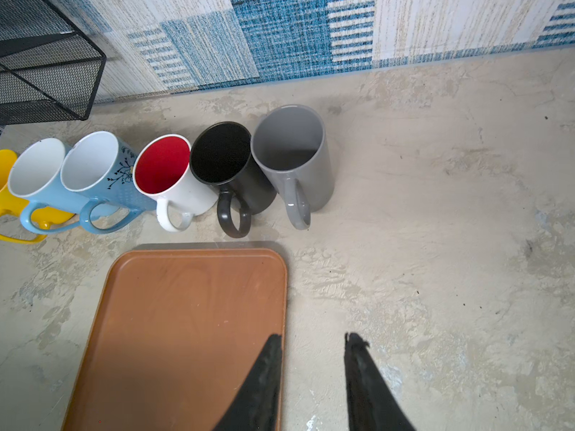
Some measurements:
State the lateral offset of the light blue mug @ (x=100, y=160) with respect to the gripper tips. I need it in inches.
Roughly 11.7 inches to the left.
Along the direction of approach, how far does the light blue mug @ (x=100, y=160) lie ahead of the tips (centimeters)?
It's 27.8 centimeters.
